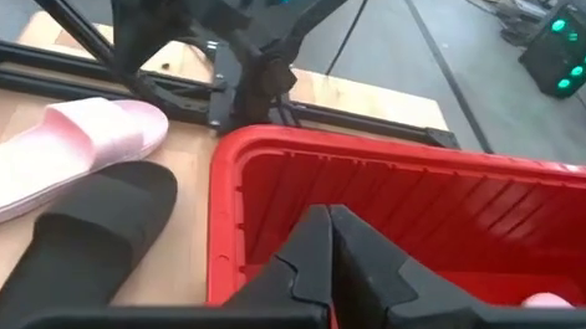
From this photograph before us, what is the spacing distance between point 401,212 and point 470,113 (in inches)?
94.96

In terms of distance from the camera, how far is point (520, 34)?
11.596 feet

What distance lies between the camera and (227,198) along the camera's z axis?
279 mm

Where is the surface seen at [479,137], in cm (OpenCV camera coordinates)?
(111.1, -16.3, 242.4)

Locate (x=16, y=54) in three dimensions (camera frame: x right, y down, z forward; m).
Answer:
(-0.369, -0.148, 0.531)

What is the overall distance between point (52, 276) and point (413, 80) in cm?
253.0

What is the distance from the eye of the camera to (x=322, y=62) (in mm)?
2373

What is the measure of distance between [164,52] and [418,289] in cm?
67.8

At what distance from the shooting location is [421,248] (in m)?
0.483

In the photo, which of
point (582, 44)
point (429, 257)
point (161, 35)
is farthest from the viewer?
point (582, 44)

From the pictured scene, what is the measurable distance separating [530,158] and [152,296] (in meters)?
2.589

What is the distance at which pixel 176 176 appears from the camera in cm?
51.8

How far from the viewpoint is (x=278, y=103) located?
632 mm

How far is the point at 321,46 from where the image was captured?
97.63 inches

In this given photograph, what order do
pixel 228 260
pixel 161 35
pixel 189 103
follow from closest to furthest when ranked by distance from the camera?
pixel 228 260 < pixel 161 35 < pixel 189 103

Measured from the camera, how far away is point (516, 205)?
0.424m

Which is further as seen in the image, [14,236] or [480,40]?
[480,40]

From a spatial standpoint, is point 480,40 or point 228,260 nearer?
point 228,260

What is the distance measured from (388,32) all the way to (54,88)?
2724mm

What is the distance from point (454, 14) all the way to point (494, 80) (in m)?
0.899

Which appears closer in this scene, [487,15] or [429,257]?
[429,257]

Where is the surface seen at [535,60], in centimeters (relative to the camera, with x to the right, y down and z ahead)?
(193.7, -83.5, 324.8)

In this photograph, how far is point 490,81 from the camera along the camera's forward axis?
2.944 m
